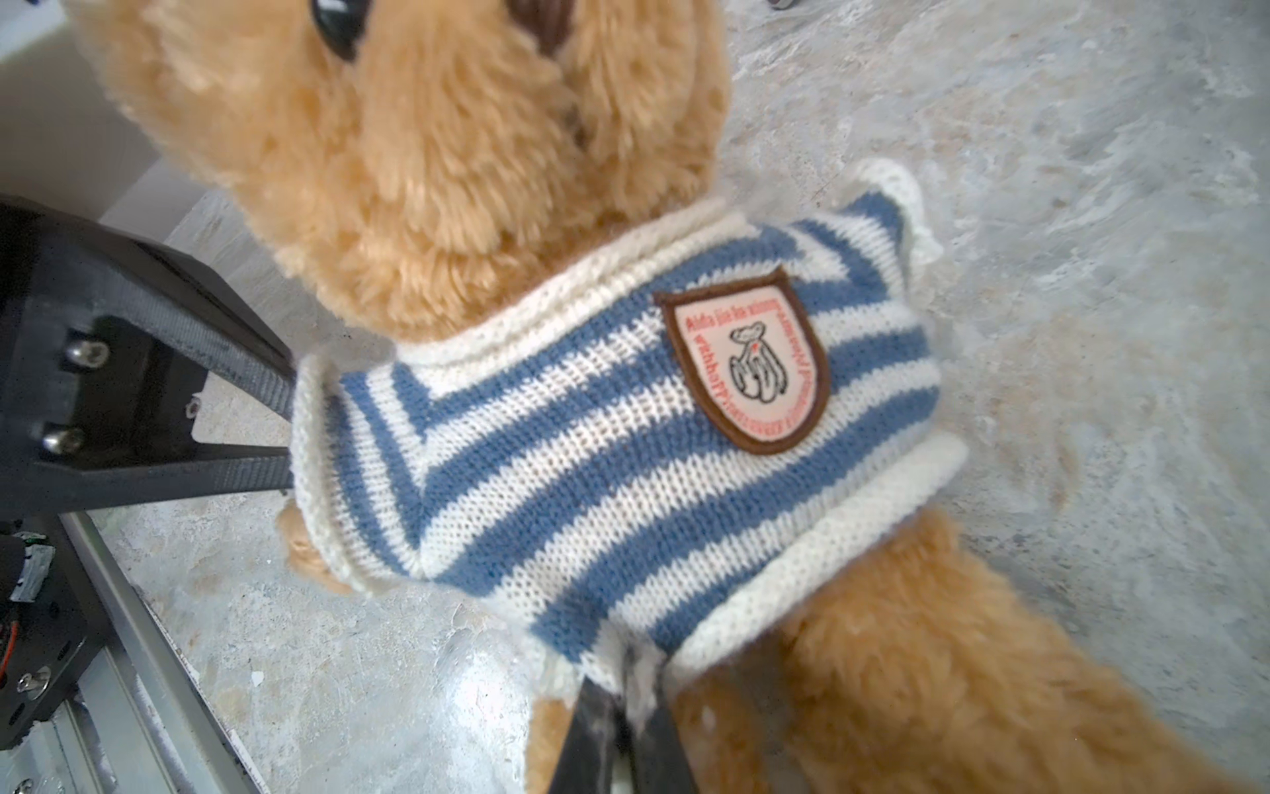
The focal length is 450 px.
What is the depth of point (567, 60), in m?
0.076
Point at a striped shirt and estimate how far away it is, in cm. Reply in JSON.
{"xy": [518, 467], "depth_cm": 8.3}
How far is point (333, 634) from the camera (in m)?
0.215
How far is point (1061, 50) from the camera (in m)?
0.207
